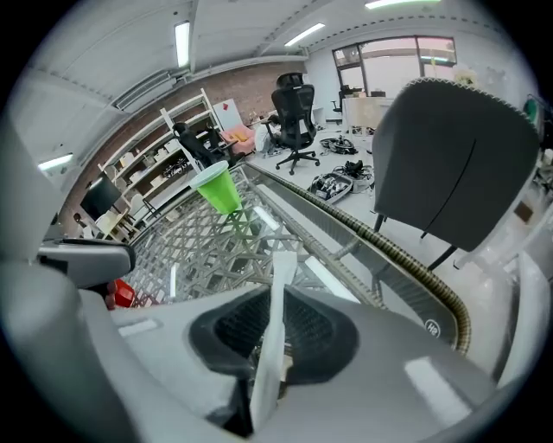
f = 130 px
[request] Is the point at (x=250, y=218) at a shallower depth than the point at (x=318, y=108)?
[reply] yep
[request] Which is nearest the camera out of the point at (x=236, y=118) and the point at (x=290, y=228)?
[reply] point at (x=290, y=228)
[request] the depth at the point at (x=305, y=155) (feet)? A rough figure will do. Just the number.
[reply] 6
[request] The point at (x=206, y=141) is how far from the camera (feet)? A rough figure will do. Just the number.
[reply] 9
[request] How far apart are the point at (x=290, y=228) and the point at (x=201, y=112) in real space, point to point (feet)? A rough figure will do. Just the number.
[reply] 14
[request] From where this photo was taken, how far away is the point at (x=201, y=112) (feet)? A rough figure will do. Just the number.
[reply] 9
